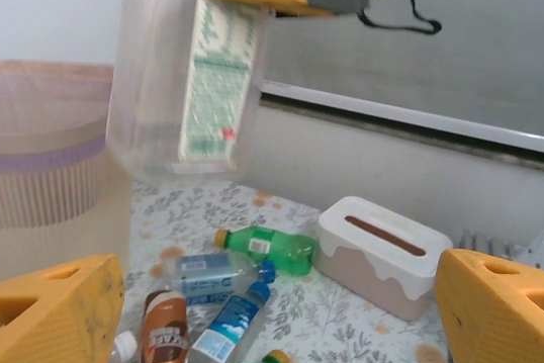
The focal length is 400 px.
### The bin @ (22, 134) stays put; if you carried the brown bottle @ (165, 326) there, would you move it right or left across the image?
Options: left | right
left

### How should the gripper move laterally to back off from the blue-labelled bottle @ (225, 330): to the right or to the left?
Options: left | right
right

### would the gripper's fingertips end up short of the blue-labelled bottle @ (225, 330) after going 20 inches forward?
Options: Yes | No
No

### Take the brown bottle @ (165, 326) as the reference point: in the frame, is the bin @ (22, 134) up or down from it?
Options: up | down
up

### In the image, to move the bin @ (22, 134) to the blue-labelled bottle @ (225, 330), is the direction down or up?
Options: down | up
down

